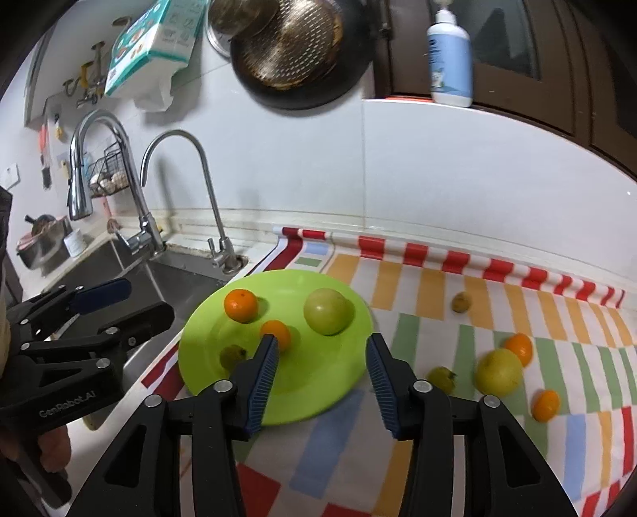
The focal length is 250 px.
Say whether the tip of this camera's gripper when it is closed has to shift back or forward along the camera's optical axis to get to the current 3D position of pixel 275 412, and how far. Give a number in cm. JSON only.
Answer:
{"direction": "forward", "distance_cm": 5.4}

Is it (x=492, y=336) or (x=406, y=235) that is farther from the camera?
(x=406, y=235)

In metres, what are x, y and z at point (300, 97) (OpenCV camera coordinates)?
(-0.030, -0.245, 0.277)

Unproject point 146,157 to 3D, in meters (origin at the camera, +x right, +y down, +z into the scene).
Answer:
(-0.209, -0.139, 0.212)

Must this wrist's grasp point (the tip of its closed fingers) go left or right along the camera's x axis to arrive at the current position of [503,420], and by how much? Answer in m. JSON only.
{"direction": "right", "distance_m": 0.056}

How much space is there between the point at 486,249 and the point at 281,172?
0.357m

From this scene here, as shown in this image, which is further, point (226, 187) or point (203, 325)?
point (226, 187)

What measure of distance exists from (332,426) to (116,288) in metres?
0.212

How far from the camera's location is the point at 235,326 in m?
0.281

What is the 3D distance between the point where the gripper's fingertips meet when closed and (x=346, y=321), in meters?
0.128

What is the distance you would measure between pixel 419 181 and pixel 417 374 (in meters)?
0.254

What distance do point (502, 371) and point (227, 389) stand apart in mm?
218

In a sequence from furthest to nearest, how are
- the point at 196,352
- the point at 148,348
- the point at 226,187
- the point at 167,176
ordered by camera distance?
the point at 167,176 > the point at 226,187 > the point at 148,348 > the point at 196,352

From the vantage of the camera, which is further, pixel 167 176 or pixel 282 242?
pixel 167 176

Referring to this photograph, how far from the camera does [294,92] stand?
0.268m

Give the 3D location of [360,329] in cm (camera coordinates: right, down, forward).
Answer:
(4.0, 5.9, 25.1)

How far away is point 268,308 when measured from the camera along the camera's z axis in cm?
30.6

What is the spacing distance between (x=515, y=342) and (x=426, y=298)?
0.450 ft

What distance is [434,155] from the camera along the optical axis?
11.11 inches

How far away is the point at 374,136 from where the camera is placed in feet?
0.982

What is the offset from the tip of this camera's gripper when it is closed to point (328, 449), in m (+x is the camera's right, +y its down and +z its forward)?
(0.004, 0.109, 0.035)

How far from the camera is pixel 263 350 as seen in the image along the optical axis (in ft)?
0.325

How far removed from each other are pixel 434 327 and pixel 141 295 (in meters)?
0.514

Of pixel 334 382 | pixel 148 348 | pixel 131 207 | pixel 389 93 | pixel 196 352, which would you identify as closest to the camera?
pixel 334 382

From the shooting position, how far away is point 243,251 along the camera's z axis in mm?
447

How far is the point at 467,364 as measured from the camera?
0.216m

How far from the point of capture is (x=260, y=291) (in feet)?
1.066
